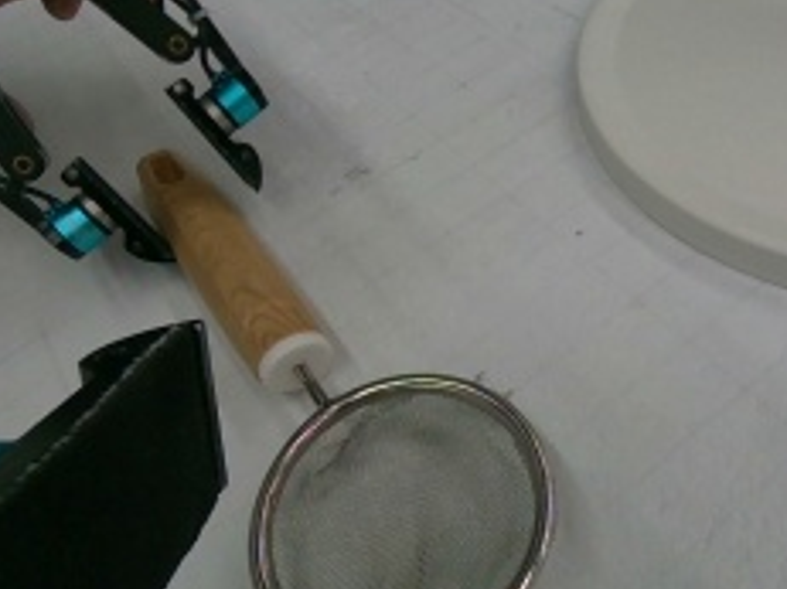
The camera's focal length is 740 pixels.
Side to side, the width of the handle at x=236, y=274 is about 0.9 inches.
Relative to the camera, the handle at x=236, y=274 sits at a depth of 8.3 inches.
